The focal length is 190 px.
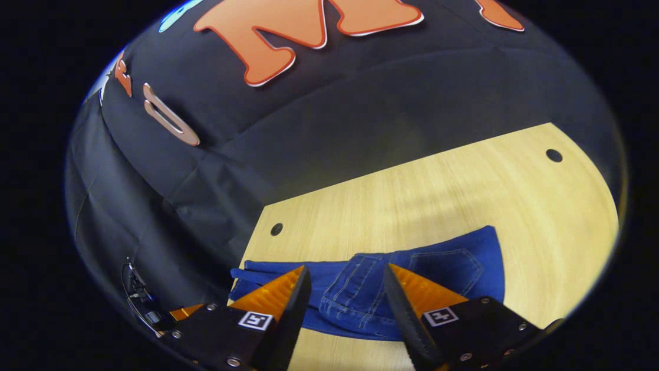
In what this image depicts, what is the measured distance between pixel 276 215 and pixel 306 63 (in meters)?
0.491

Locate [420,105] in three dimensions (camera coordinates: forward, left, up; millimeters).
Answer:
(297, -169, 174)

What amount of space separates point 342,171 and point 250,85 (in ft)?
1.033

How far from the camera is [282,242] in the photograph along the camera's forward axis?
46.8cm

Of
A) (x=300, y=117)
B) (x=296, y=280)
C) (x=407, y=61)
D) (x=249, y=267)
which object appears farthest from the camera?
(x=249, y=267)

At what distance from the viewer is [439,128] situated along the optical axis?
13.21 inches

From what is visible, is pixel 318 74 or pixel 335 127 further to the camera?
pixel 335 127

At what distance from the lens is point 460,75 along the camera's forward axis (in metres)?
0.222

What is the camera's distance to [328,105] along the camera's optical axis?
0.323 meters

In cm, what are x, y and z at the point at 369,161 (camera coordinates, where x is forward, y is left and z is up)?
(44.3, -9.7, 6.5)

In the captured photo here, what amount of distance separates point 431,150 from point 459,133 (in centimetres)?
8.6

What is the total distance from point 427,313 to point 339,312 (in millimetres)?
247

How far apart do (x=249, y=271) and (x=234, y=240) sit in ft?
1.249

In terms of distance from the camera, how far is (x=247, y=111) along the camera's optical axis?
0.344 m

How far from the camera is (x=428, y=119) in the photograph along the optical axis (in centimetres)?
32.1

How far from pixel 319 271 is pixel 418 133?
38.3cm

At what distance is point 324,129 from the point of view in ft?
1.220

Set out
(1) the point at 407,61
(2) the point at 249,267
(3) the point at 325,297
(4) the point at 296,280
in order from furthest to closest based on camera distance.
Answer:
(2) the point at 249,267
(3) the point at 325,297
(1) the point at 407,61
(4) the point at 296,280

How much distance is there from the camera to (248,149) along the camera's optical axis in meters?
0.433

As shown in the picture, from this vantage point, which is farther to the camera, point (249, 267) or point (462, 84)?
point (249, 267)

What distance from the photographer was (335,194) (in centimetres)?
51.0

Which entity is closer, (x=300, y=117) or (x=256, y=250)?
(x=300, y=117)

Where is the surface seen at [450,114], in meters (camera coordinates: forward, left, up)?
(0.300, -0.241, 0.166)
